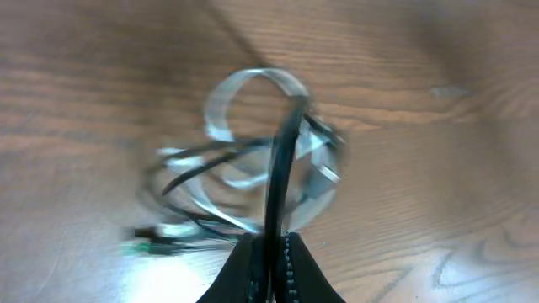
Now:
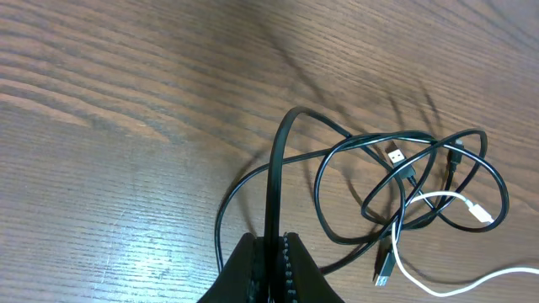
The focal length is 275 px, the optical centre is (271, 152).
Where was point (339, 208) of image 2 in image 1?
[124, 187]
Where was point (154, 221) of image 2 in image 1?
out of view
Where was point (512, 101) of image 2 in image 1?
[313, 19]
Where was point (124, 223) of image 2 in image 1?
out of view
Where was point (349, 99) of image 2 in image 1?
[96, 58]
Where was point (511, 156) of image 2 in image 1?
[329, 77]
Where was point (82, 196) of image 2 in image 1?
out of view
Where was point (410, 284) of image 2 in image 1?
hidden
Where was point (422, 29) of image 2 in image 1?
out of view
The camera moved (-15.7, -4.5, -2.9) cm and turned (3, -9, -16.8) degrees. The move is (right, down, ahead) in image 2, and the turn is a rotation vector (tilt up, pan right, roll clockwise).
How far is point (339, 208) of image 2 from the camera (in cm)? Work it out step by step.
Match in image 1: (124, 187)
Lens distortion: small
With the camera's turn undone = (124, 187) rotated by (-3, 9, 16.8) degrees = (169, 163)
Shift in x = 169 - 339 = -170 px
Pixels from centre = 169 - 271 = -102 px
Depth = (focal length * move right - pixels from centre * move ahead) / shift = (275 * (-15.7) - (-102) * (-2.9)) / (-170) = (-4317.5 - 295.8) / (-170) = -4613.3 / (-170) = 27.1 cm
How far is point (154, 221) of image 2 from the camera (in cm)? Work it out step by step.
Match in image 1: out of view, so can't triangulate
Estimated depth: about 22.5 cm
